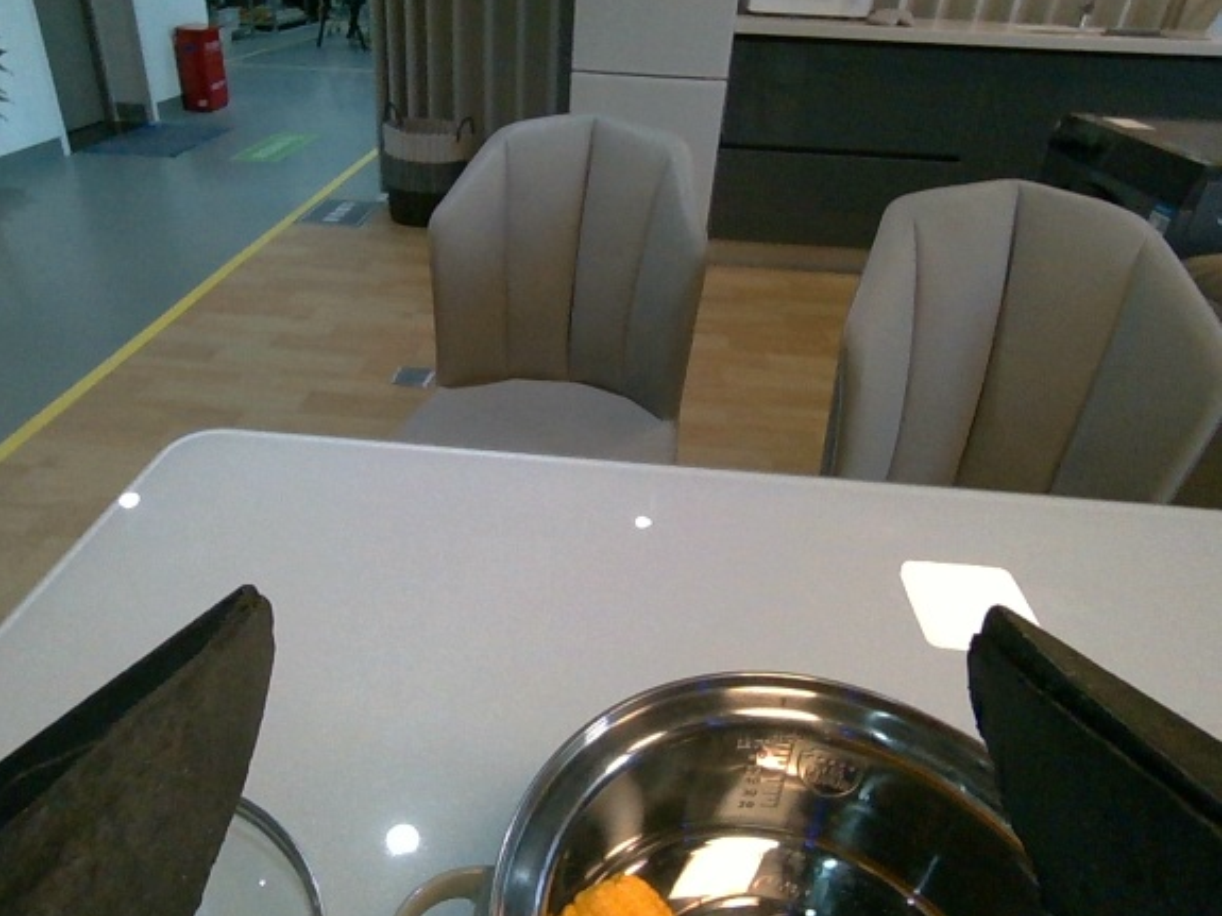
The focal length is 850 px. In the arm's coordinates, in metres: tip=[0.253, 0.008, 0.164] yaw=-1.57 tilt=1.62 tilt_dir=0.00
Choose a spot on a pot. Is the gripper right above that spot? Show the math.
Pot: pixel (713, 704)
Spot straight below the gripper: below the picture
Error right in the picture ≈ 0.073 m
Error up in the picture ≈ 0.194 m
Picture right, in the arm's axes = (cos(yaw), sin(yaw)) = (cos(-1.57), sin(-1.57)) = (0.001, -1.000)
Picture up, in the arm's axes = (-sin(yaw), cos(yaw)) = (1.000, 0.001)
Move = error right × picture right + error up × picture up = 0.073 × (0.001, -1.000) + 0.194 × (1.000, 0.001) = (0.194, -0.073) m
New position = tip + move = (0.253, 0.008) + (0.194, -0.073) = (0.447, -0.065) m
Distance to move = √(0.194² + (-0.073)²) = 0.207 m
Lined up (within 0.02 m)? 0.207 ≥ 0.02, so no
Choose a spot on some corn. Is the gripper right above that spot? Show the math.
Corn: pixel (625, 914)
Spot straight below the gripper: below the picture
Error right in the picture ≈ 0.033 m
Error up in the picture ≈ 0.131 m
Picture right, in the arm's axes = (cos(yaw), sin(yaw)) = (cos(-1.57), sin(-1.57)) = (0.001, -1.000)
Picture up, in the arm's axes = (-sin(yaw), cos(yaw)) = (1.000, 0.001)
Move = error right × picture right + error up × picture up = 0.033 × (0.001, -1.000) + 0.131 × (1.000, 0.001) = (0.131, -0.033) m
New position = tip + move = (0.253, 0.008) + (0.131, -0.033) = (0.384, -0.025) m
Distance to move = √(0.131² + (-0.033)²) = 0.135 m
Lined up (within 0.02 m)? 0.135 ≥ 0.02, so no
